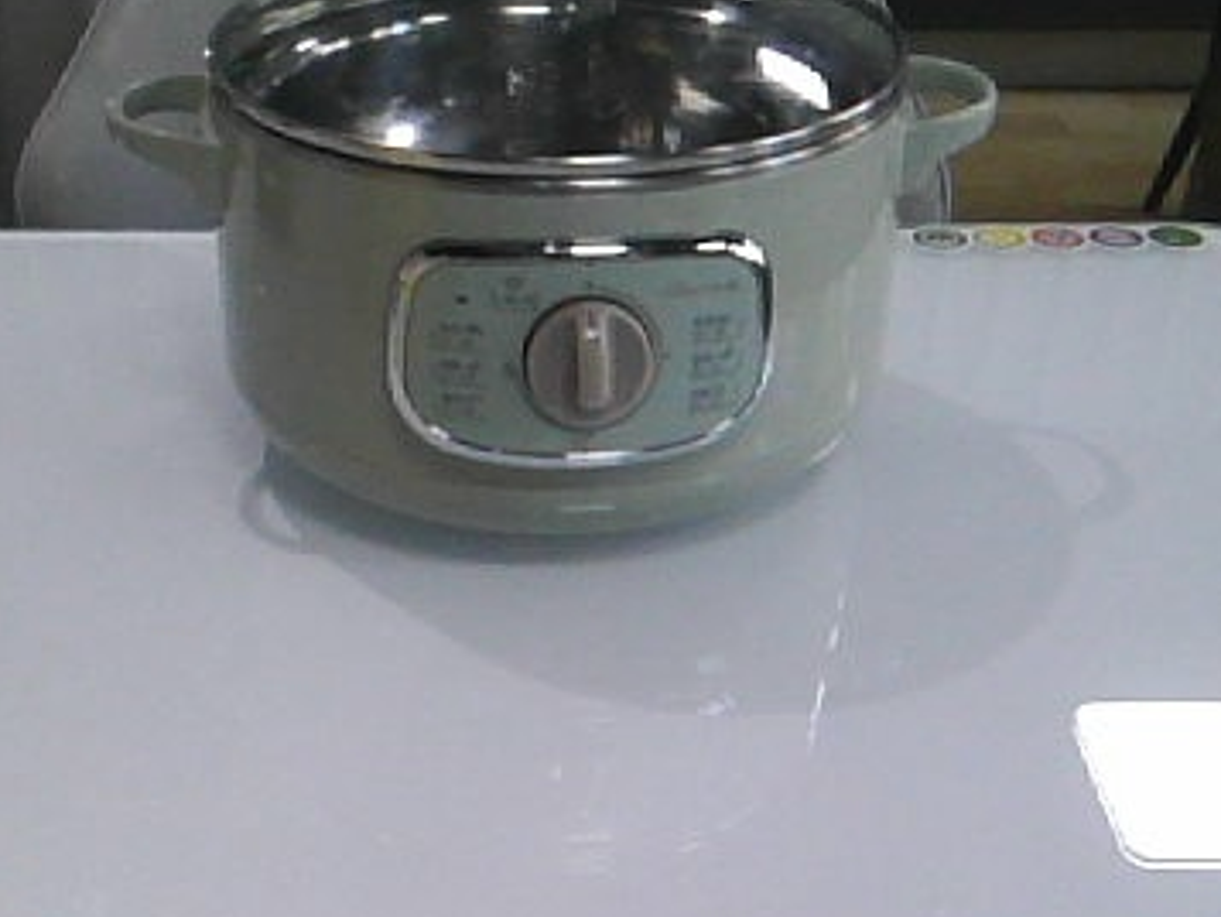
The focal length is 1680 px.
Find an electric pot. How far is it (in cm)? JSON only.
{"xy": [552, 196], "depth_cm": 49.3}
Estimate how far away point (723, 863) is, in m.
0.455
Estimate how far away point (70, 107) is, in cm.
87.4
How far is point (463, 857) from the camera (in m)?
0.459
